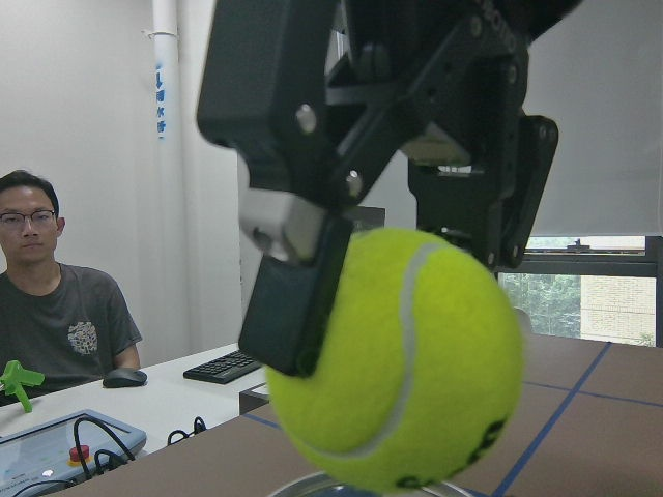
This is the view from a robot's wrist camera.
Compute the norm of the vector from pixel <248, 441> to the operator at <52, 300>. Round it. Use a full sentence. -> The operator at <52, 300> lies at a distance from pixel <248, 441> of about 40 in.
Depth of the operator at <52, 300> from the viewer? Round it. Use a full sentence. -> The camera is separated from the operator at <52, 300> by 55 in.
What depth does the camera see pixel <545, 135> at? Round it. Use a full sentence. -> The z-distance from the camera to pixel <545, 135> is 7 in.
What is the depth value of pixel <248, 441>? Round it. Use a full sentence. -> The z-distance from the camera to pixel <248, 441> is 26 in.
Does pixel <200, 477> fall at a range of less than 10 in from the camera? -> No
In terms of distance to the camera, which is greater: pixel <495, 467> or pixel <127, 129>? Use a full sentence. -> Seen from the camera, of pixel <495, 467> and pixel <127, 129> the further one is pixel <127, 129>.
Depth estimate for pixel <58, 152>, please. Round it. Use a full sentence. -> The range from the camera to pixel <58, 152> is 88 in.
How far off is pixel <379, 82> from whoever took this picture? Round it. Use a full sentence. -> From the lens, pixel <379, 82> is about 5 in away.
